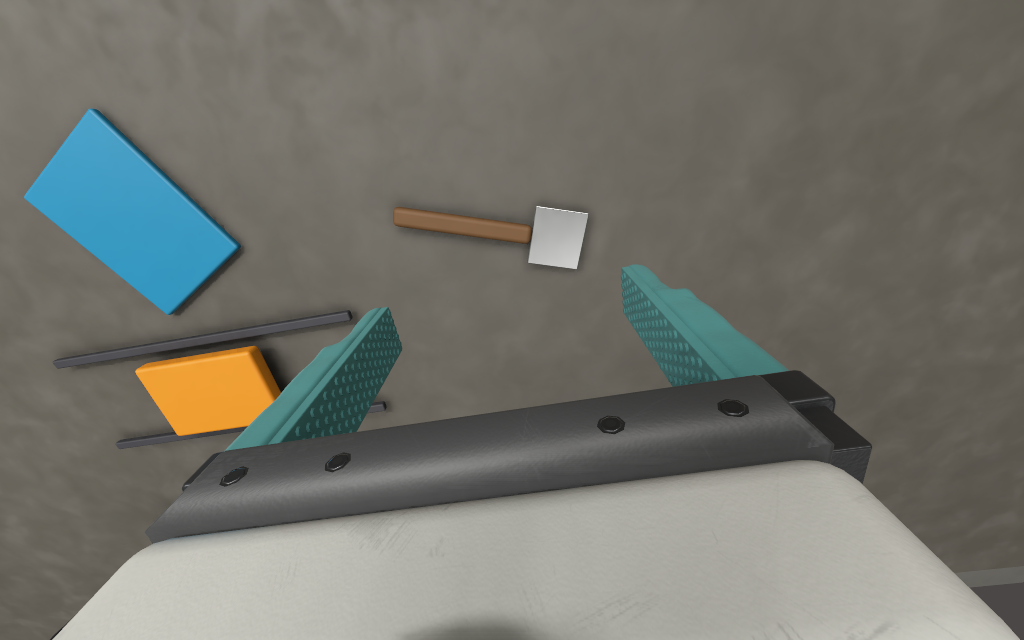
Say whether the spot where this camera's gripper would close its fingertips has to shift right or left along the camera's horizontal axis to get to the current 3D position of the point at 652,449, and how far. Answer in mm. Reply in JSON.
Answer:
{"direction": "right", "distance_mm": 25}

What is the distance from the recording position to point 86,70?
31.6cm

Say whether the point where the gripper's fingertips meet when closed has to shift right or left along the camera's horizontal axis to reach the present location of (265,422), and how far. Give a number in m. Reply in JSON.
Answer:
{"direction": "left", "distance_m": 0.067}

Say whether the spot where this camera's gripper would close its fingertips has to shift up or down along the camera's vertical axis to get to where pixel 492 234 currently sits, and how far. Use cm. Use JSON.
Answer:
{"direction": "up", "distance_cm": 7.5}

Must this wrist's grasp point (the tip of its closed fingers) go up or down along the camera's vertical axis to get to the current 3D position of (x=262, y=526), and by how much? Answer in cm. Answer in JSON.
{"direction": "down", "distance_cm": 3.9}

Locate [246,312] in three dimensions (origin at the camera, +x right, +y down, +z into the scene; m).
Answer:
(-0.280, -0.008, 0.405)

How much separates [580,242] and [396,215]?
0.566 feet

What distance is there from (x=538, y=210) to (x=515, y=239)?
3.4cm

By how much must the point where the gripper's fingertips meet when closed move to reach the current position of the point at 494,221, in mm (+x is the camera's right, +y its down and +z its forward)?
(-14, -86, 169)

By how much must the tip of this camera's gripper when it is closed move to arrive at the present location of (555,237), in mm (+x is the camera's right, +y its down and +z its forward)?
(44, -73, 176)

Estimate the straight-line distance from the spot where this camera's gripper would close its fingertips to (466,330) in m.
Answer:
0.231

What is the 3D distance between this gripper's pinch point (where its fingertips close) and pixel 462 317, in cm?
22.5

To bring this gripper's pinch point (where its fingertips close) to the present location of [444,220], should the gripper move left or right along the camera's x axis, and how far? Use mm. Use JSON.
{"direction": "left", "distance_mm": 59}

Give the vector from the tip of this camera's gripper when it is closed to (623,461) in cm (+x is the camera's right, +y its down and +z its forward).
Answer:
(2.0, 2.7, -12.6)

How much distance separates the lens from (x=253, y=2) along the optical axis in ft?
0.975

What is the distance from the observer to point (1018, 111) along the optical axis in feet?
1.062

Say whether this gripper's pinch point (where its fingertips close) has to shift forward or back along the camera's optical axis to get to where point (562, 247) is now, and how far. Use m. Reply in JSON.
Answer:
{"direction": "forward", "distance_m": 0.180}

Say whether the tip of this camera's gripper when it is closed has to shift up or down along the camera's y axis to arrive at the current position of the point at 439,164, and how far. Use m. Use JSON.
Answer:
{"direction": "up", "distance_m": 0.135}

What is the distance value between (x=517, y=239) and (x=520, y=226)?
1.2 cm

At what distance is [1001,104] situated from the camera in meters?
0.322
